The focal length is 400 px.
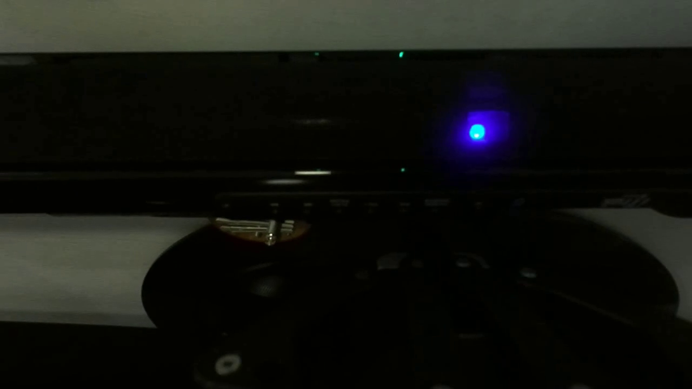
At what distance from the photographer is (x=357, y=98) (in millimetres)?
165

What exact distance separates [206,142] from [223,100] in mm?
20

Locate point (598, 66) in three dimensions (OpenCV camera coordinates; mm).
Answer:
(106, -56, 168)

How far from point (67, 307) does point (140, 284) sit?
7.7 cm

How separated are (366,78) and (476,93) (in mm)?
46

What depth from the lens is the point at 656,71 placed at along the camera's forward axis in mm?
167

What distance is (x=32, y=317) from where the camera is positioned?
0.34 metres

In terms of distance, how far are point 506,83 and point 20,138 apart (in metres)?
0.20

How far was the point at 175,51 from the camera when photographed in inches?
8.09

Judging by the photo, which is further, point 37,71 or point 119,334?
point 119,334

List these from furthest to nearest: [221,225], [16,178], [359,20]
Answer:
1. [221,225]
2. [359,20]
3. [16,178]

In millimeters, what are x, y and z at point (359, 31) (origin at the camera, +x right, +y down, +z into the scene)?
(6, -83, 198)

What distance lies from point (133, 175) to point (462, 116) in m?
0.14

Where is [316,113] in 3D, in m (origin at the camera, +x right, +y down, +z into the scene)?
(-0.013, -0.035, 0.164)

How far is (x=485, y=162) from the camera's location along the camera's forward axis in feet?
0.51

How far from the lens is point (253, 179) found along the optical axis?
0.16m

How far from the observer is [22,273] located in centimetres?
31.0

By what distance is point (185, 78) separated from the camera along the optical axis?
0.17 m

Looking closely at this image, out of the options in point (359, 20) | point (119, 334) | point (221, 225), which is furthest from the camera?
point (119, 334)

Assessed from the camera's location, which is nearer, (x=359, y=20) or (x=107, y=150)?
(x=107, y=150)

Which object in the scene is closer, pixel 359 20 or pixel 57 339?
pixel 359 20

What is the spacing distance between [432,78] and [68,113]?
0.15 metres

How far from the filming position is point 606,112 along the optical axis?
0.527ft
